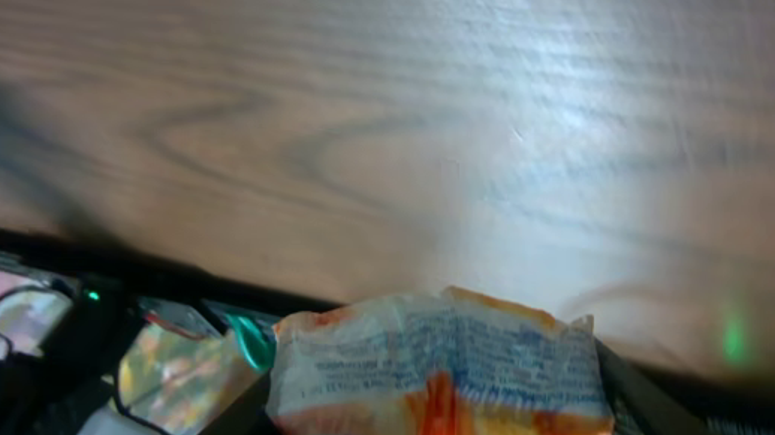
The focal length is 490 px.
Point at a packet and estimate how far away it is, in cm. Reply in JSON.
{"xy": [443, 384], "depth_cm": 7.3}
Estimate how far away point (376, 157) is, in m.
0.224
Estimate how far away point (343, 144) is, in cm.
22.3
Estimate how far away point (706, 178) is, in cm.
18.0
